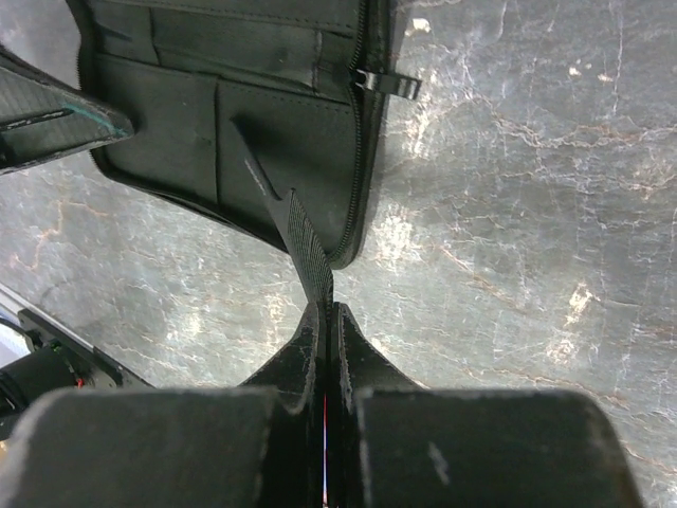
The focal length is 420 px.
Operator: The point at (515, 241) and the handled black comb at (299, 238): which one is nearer to the camera?
1) the handled black comb at (299, 238)
2) the point at (515, 241)
Robot: 1
Operator: The point at (153, 122) — depth?
1) 58.6 centimetres
2) 12.9 centimetres
3) 27.4 centimetres
Robot: 3
Operator: From where this photo was taken, how far away is the point at (347, 245)?
1) 22.8 centimetres
2) 12.5 centimetres
Robot: 1
Operator: Using depth, how far is the point at (505, 409) from the handled black comb at (299, 238)?
1) 3.1 centimetres
2) 6.4 centimetres
3) 13.4 centimetres
Robot: 3
